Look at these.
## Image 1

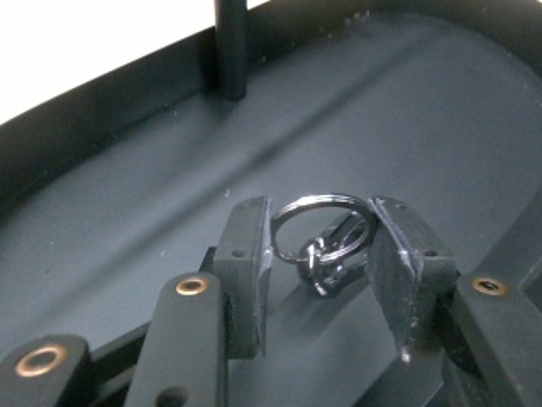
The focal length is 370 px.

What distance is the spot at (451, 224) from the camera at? 0.148 metres
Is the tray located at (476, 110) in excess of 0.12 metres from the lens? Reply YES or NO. YES
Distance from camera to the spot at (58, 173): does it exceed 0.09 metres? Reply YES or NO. YES
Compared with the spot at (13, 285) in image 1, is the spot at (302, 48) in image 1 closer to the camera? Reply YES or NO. NO
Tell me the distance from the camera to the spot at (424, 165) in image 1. 0.160 metres
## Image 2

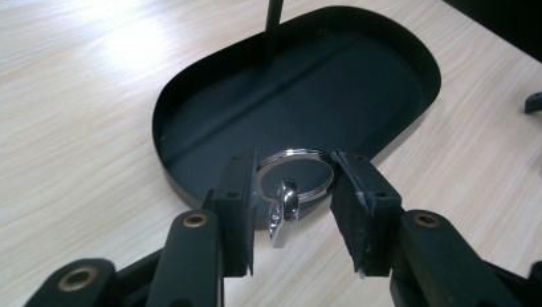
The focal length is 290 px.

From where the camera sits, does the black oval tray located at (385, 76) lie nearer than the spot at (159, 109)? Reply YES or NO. NO
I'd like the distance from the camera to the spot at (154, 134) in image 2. 0.206 metres
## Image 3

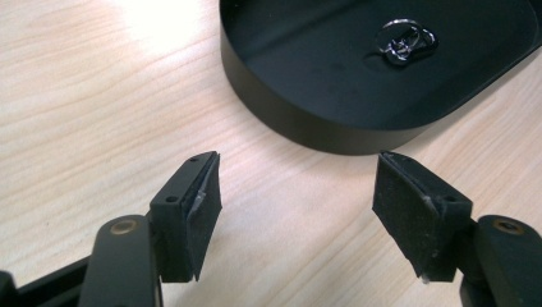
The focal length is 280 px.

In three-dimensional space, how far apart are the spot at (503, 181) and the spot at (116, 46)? 0.246 metres
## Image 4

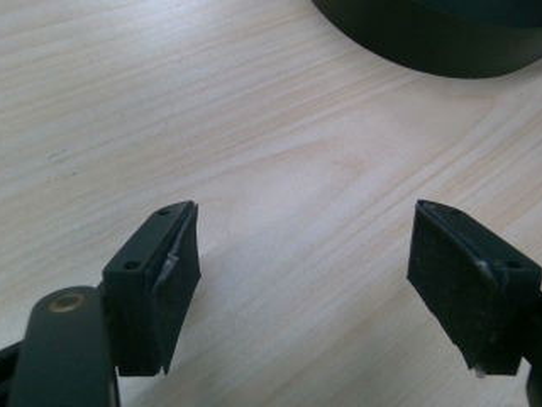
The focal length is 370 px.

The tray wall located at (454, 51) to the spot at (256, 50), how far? 0.088 metres
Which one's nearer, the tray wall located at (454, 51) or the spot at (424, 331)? The spot at (424, 331)
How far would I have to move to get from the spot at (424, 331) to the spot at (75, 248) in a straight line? 0.122 metres
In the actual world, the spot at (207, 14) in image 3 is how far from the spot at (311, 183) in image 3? 0.132 metres
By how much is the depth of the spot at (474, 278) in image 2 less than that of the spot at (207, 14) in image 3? 0.133 metres
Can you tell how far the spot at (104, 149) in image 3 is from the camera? 0.137 metres
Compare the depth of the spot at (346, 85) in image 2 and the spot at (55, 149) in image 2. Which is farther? The spot at (346, 85) in image 2
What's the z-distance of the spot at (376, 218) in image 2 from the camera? 0.074 metres
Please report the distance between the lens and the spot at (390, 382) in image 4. 0.119 metres
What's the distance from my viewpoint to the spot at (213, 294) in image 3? 0.119 metres
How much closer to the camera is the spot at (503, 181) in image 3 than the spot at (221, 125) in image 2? 0.079 metres
